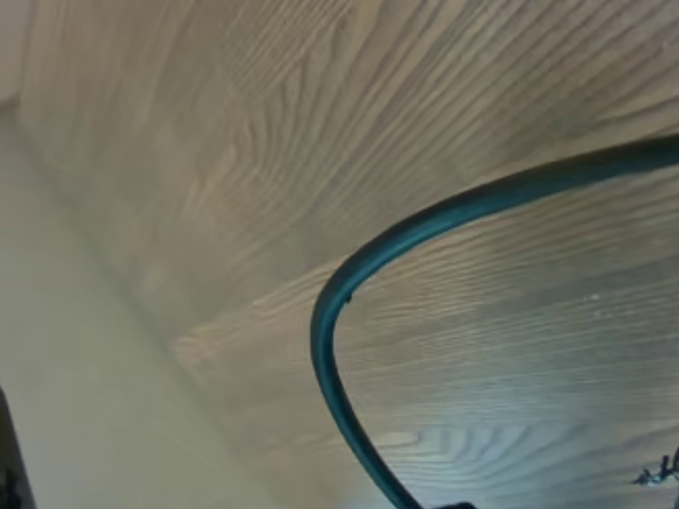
> Compute the norm of the vector from pixel (172, 433) to pixel (48, 230). (Unit: meters) Number only.
0.327
> Compared with pixel (545, 340), is pixel (172, 433) farther from the camera? True or false?
true
> Is pixel (321, 483) farther from the camera than pixel (377, 52), or is it the other way around?
pixel (321, 483)
